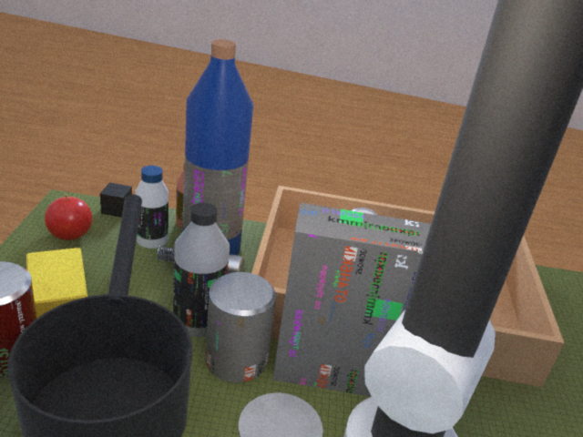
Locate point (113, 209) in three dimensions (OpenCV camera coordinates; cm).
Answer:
(-28.0, -1.4, 94.1)

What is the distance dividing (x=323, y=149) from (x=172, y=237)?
200.2 cm

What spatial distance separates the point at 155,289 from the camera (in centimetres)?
81.1

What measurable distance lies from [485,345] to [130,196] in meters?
0.467

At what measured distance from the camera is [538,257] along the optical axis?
228.5 cm

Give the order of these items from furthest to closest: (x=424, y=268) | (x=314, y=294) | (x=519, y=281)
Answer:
(x=519, y=281), (x=314, y=294), (x=424, y=268)

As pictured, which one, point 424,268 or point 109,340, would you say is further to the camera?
point 109,340

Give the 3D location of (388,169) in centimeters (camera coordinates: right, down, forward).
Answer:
(44.7, -22.5, 276.2)

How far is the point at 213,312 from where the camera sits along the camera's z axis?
64.8cm

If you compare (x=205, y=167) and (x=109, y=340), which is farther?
(x=205, y=167)

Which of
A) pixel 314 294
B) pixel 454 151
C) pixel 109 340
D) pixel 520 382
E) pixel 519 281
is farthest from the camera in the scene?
pixel 519 281

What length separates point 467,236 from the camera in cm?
44.4

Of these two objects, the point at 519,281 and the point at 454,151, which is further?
the point at 519,281

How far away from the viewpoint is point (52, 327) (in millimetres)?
628

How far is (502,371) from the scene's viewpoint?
2.427 ft

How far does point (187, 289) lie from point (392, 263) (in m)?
0.252

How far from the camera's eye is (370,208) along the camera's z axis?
0.932m

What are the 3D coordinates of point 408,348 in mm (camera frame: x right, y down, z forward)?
(98, 108, 499)

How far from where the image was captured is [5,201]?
7.113 feet

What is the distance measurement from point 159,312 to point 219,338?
0.233 feet

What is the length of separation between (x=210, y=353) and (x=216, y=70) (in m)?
0.345

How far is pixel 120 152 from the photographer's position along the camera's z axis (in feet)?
8.499

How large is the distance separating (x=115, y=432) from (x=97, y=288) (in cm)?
30.8
